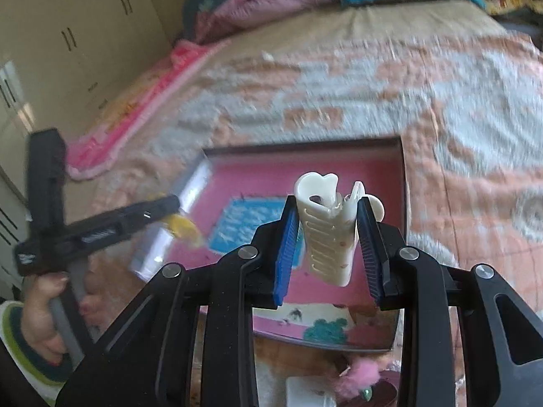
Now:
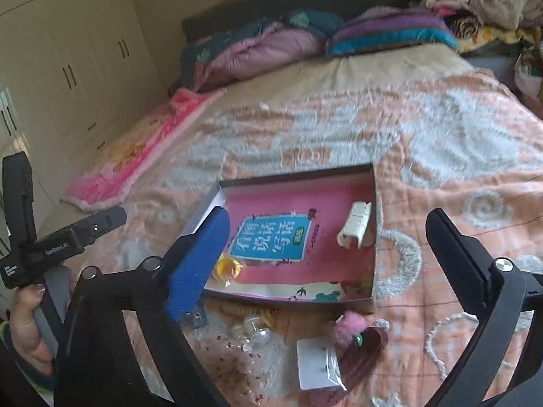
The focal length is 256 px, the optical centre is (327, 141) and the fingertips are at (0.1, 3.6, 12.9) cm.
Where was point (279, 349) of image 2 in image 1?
[265, 381]
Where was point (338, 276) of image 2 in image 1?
[346, 298]
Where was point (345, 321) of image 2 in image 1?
[352, 375]
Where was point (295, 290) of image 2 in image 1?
[287, 311]
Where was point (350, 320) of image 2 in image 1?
[359, 373]
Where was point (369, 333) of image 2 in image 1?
[382, 386]
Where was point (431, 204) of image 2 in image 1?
[475, 200]
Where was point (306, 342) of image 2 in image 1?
[299, 381]
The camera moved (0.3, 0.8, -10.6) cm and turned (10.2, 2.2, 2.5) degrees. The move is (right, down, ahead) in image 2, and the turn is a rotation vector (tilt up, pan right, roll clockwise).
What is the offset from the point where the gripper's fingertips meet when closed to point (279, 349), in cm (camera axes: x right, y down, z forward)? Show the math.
Same point in image 1: (265, 381)
Lens distortion: too large to triangulate
Depth: about 20.7 cm
Right of the camera: about -5.3 cm
Down from the camera: about 23.0 cm
Offset = (right, down, depth) - fingertips = (-5.3, 23.0, 20.7) - (0.1, 3.6, 12.9) = (-5.4, 19.4, 7.8) cm
Would the fingertips close on that exact spot? no
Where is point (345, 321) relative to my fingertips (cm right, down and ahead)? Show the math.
Same point in image 1: (352, 375)
Lens distortion: too large to triangulate
Depth: about 19.5 cm
Right of the camera: about 1.7 cm
Down from the camera: about 16.9 cm
Offset = (right, down, depth) - fingertips = (1.7, 16.9, 19.5) - (0.1, 3.6, 12.9) = (1.6, 13.3, 6.6) cm
Would the fingertips close on that exact spot? no
